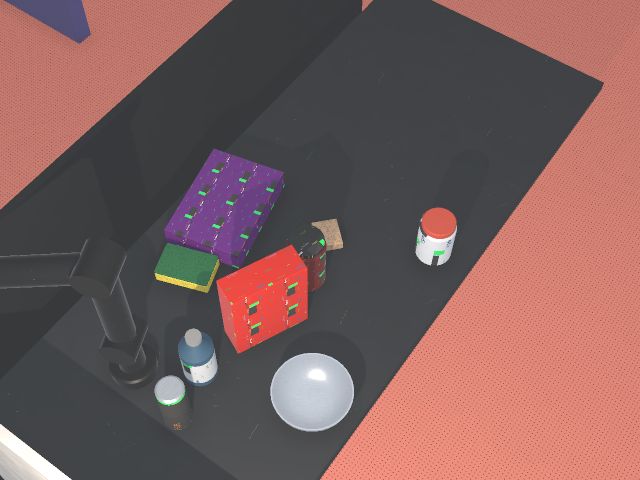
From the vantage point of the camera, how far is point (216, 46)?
1.967 metres

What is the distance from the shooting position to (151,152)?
196.2 centimetres

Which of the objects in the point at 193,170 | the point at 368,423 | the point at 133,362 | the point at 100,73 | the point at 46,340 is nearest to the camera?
the point at 133,362

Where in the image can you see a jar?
(436, 236)

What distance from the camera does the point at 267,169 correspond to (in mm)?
1954

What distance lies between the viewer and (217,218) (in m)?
1.883

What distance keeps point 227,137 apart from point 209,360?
29.15 inches

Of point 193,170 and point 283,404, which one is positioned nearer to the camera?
point 283,404

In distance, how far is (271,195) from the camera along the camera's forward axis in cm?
191.9

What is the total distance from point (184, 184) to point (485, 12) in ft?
4.999

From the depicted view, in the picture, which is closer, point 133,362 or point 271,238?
point 133,362

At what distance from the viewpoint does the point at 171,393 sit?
1578 millimetres

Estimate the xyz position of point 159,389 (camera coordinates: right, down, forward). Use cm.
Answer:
(-28.2, 26.3, 158.2)

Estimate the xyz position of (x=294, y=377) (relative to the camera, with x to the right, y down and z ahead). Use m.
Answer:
(-0.049, 0.263, 1.725)

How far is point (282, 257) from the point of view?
5.441ft

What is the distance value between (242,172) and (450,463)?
0.936m

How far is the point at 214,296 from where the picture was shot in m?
1.839

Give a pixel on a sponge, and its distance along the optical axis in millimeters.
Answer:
(187, 267), 1838 millimeters

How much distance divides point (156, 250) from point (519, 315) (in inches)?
43.97
